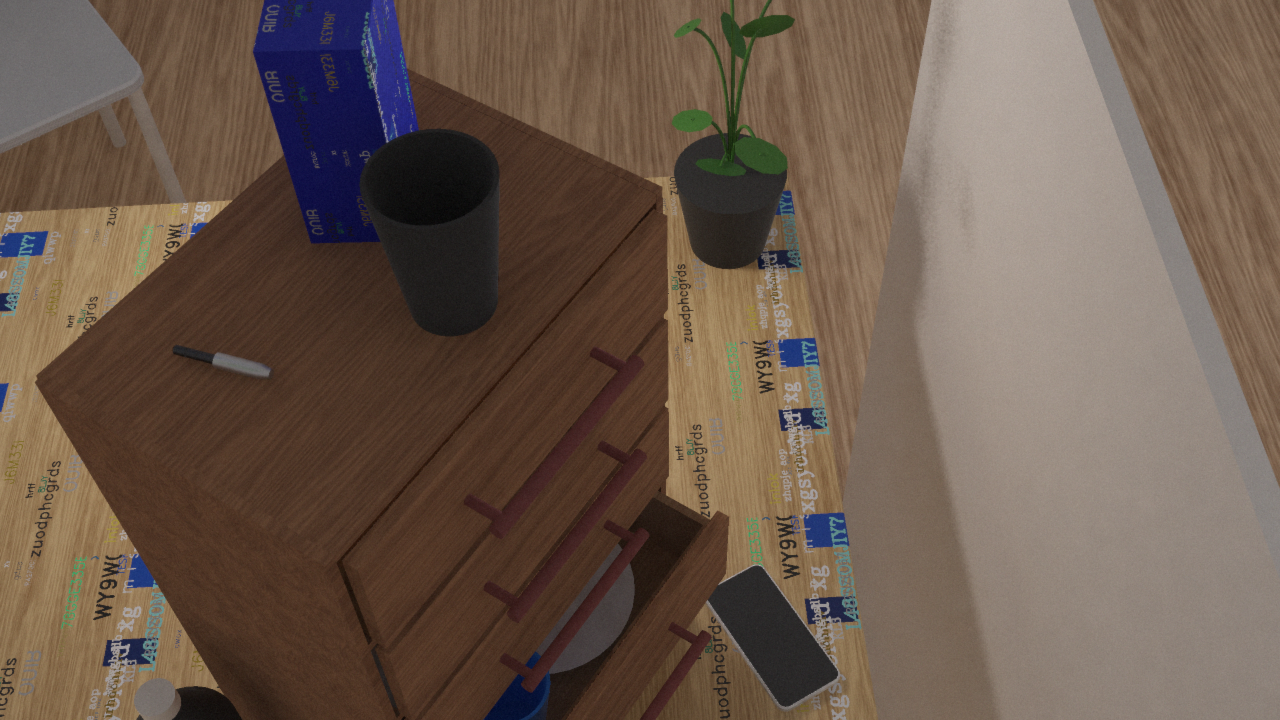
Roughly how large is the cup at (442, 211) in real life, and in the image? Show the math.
True span ~ 12.8 cm
Edge pixels: (410, 133), (488, 320)
Apparent span = sqrt((488 - 410)**2 + (320 - 133)**2) = 203 px
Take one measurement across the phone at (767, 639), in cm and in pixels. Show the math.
True span ~ 7.1 cm
Edge pixels: (742, 657), (800, 617)
Apparent span = sqrt((800 - 742)**2 + (657 - 617)**2) = 70 px
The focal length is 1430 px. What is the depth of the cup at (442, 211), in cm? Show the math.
Depth = focal length * true span / apparent span = 1430 * 12.8 / 203 = 90.2 cm
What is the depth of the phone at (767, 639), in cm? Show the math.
Depth = focal length * true span / apparent span = 1430 * 7.1 / 70 = 145.0 cm
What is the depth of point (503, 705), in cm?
123.9
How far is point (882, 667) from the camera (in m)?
2.17
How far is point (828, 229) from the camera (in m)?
2.92
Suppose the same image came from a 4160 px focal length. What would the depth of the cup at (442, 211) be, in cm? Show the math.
Depth = focal length * true span / apparent span = 4160 * 12.8 / 203 = 262.3 cm
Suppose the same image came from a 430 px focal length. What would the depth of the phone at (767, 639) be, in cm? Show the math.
Depth = focal length * true span / apparent span = 430 * 7.1 / 70 = 43.6 cm
